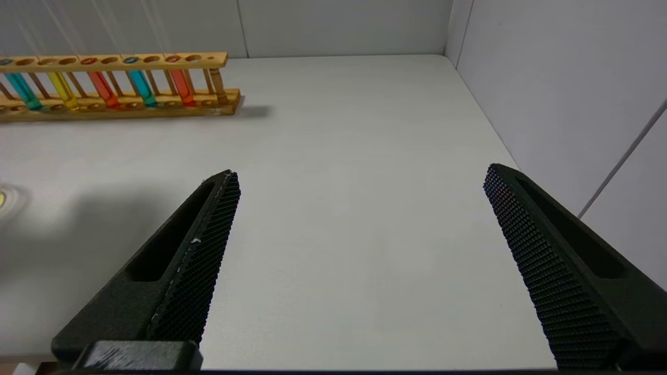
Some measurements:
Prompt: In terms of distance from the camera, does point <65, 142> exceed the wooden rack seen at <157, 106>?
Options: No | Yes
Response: No

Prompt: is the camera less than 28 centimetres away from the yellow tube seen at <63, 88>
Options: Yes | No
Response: No

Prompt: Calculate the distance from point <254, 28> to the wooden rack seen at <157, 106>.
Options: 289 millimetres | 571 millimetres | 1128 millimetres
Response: 289 millimetres

